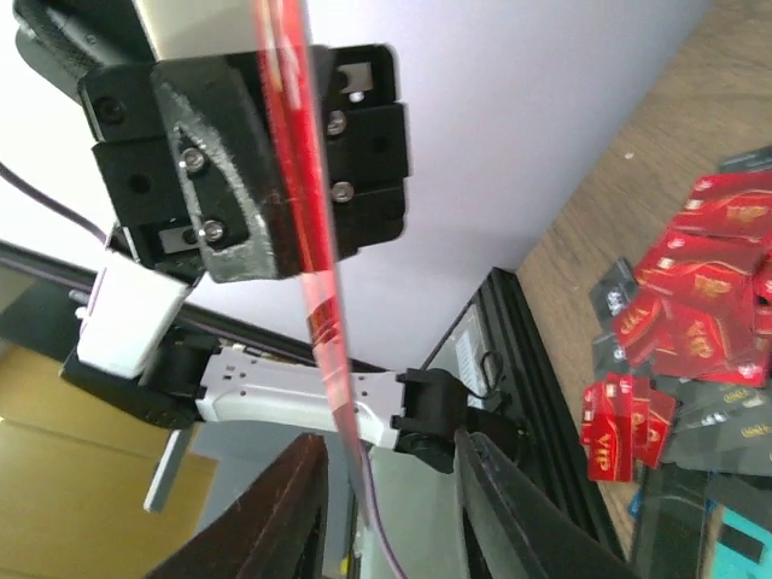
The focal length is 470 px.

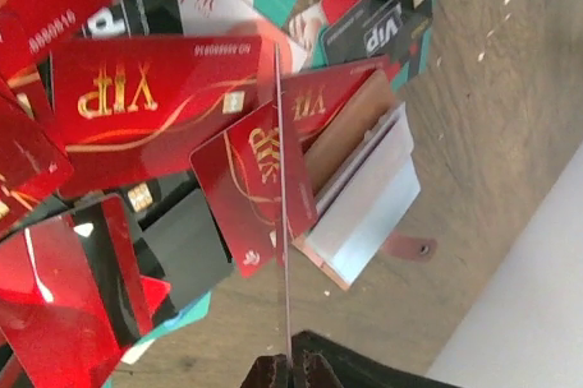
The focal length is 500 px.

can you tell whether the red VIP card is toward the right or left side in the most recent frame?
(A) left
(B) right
(A)
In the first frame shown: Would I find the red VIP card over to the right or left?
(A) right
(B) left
(A)
